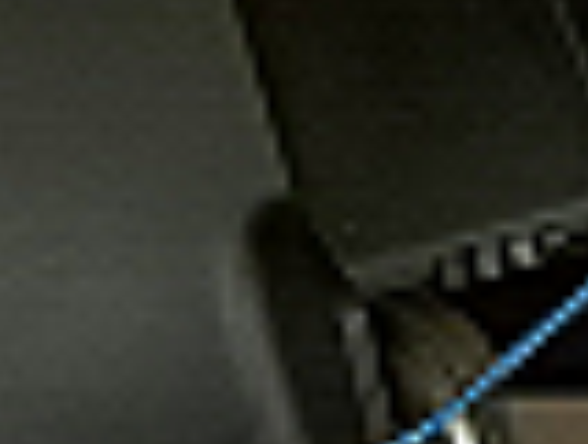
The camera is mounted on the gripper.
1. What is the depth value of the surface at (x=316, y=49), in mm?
approximately 485 millimetres
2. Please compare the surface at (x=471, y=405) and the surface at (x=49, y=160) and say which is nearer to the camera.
the surface at (x=471, y=405)
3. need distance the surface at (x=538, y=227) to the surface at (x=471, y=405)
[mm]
approximately 169 millimetres
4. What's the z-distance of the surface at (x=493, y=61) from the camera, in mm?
approximately 504 millimetres
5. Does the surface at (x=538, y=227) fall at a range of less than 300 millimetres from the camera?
nope
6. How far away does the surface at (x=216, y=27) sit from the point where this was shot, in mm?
approximately 441 millimetres
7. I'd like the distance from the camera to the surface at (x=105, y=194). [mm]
approximately 421 millimetres
